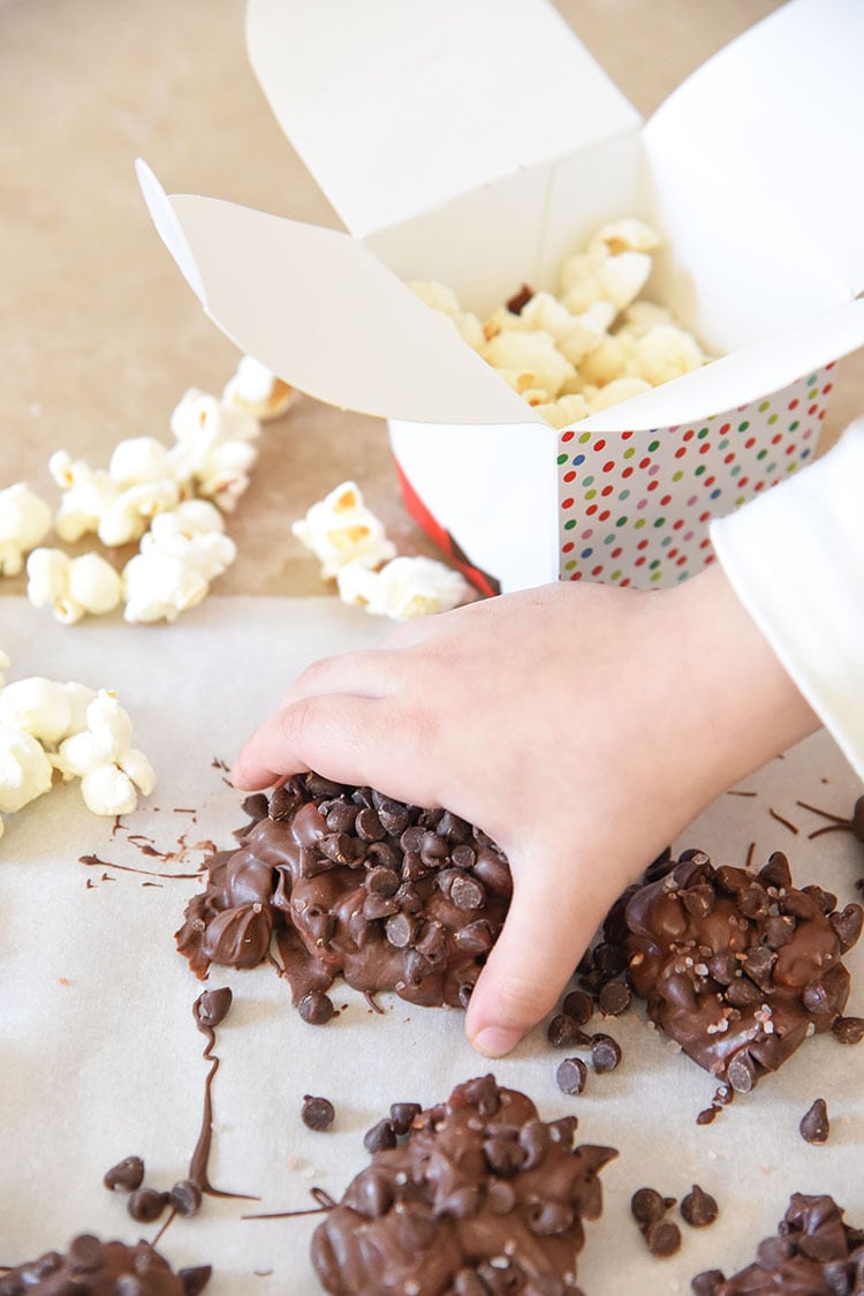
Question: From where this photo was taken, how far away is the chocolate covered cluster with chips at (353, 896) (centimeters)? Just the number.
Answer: 39.0

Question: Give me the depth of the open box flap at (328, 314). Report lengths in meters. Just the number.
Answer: 0.395

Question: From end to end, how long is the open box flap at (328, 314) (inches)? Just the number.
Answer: 3.6

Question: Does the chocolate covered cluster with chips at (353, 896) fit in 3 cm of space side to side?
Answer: No.

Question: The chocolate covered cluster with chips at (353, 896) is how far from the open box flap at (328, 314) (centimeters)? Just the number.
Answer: 11.5

